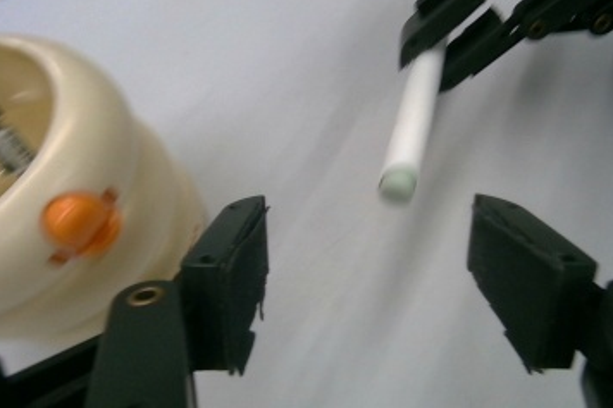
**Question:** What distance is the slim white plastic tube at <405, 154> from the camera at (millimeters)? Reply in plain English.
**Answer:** The slim white plastic tube at <405, 154> lies at roughly 135 mm from the camera.

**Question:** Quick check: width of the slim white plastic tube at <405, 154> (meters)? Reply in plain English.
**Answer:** The slim white plastic tube at <405, 154> measures 0.013 m across.

